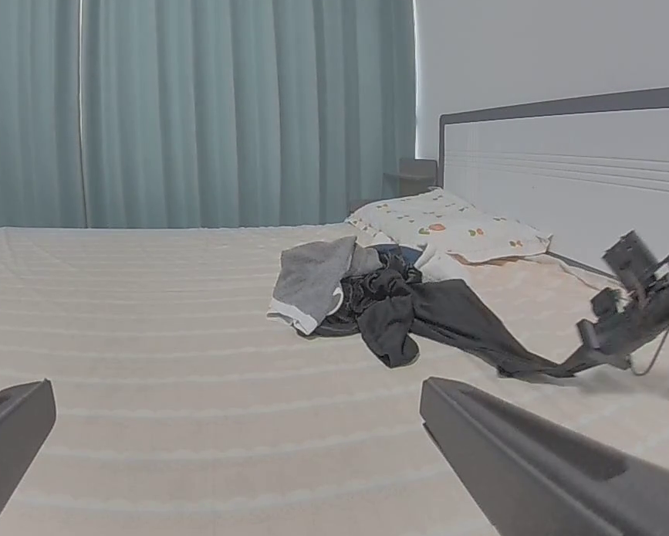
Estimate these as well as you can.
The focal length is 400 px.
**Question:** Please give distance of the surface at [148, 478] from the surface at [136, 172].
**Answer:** 5.6 ft

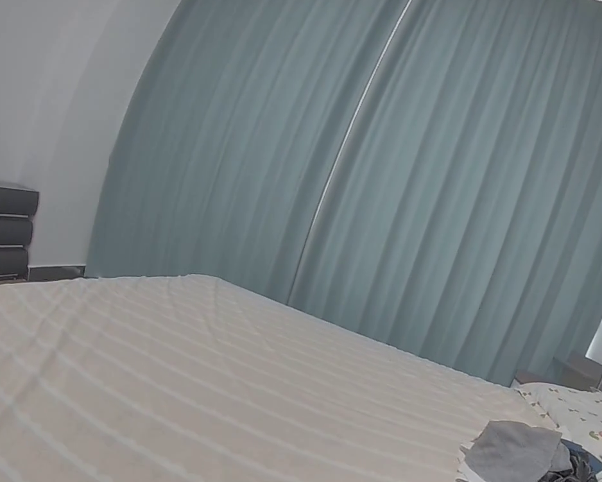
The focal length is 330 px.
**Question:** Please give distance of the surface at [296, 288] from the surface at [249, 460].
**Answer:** 4.8 ft

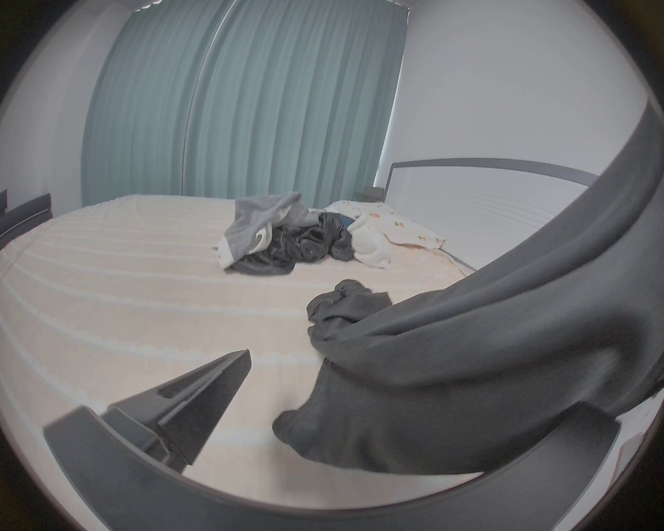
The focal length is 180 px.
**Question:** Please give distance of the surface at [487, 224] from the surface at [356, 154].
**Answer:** 4.3 ft

